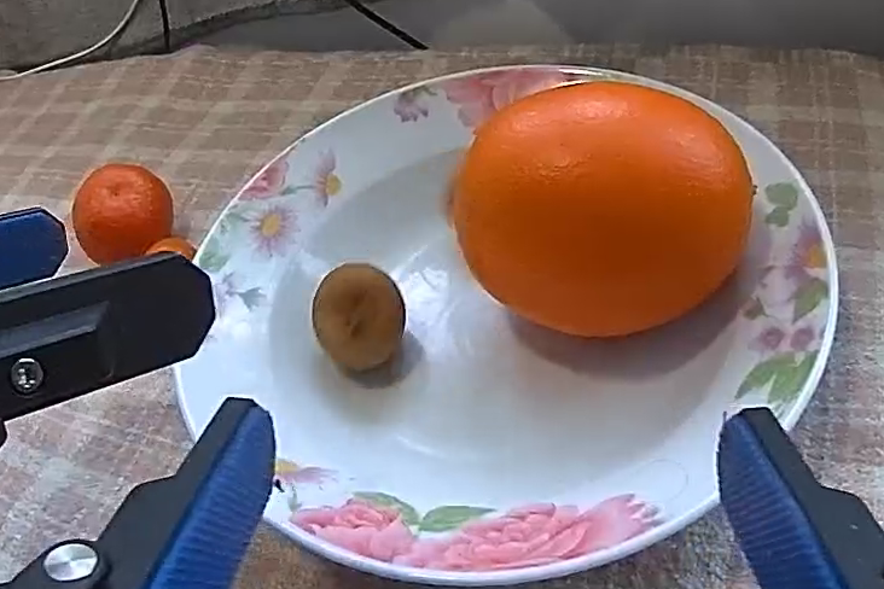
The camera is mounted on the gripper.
- Looking from the camera, on which side of the brown fruit @ x=354, y=305 would you fail to find the big orange @ x=603, y=203, left or right?
- left
- Which of the brown fruit @ x=354, y=305 or the big orange @ x=603, y=203 would a compact lightbox less easily hold for photographing?
- the big orange
- From the camera's viewpoint, should the big orange @ x=603, y=203 be moved left or right to close the sideways gap to the brown fruit @ x=354, y=305?
- left
- When sorting by increasing size, is it an error if the brown fruit @ x=354, y=305 comes later than the big orange @ x=603, y=203?
- yes
